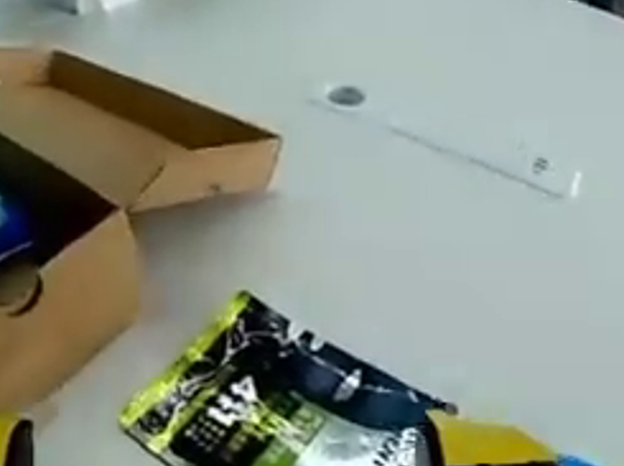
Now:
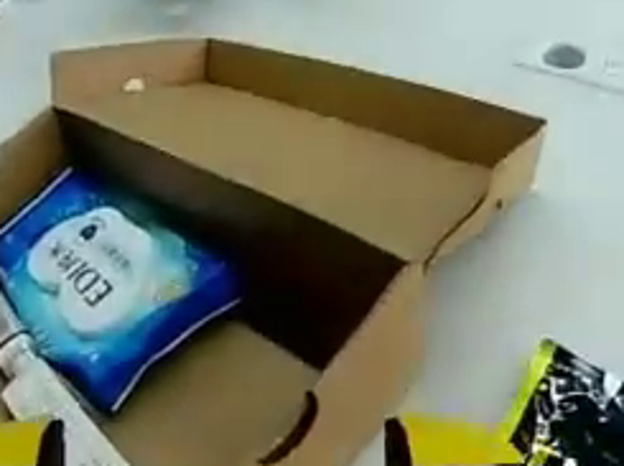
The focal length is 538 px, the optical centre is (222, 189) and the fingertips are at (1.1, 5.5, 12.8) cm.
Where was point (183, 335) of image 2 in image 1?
out of view
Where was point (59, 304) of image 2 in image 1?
out of view
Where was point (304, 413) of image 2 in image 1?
[35, 289]
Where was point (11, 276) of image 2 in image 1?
out of view
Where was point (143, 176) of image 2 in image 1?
out of view
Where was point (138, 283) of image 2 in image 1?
out of view
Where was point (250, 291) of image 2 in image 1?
[39, 236]
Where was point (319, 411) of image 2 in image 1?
[42, 290]
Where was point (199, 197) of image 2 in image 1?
[12, 164]
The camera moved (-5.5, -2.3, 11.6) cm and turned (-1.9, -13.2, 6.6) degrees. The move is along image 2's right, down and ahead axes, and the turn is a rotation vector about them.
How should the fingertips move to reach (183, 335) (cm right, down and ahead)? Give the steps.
Same point in image 1: out of view, so can't triangulate
Estimated depth ≈ 28.1 cm
Right of the camera ≈ -2.1 cm
Down from the camera ≈ 7.9 cm
Offset = (right, down, depth) − fingertips = (-2.1, 7.9, 28.1) − (1.1, 5.5, 12.8) = (-3.2, 2.4, 15.3) cm
Would closing now pinch that exact spot? no
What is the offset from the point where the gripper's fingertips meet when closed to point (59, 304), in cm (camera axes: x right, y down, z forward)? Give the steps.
Same point in image 1: out of view, so can't triangulate
Estimated depth ≈ 30.7 cm
Right of the camera ≈ -9.7 cm
Down from the camera ≈ 6.9 cm
Offset = (right, down, depth) − fingertips = (-9.7, 6.9, 30.7) − (1.1, 5.5, 12.8) = (-10.8, 1.4, 17.9) cm
Would closing now pinch that exact spot? no
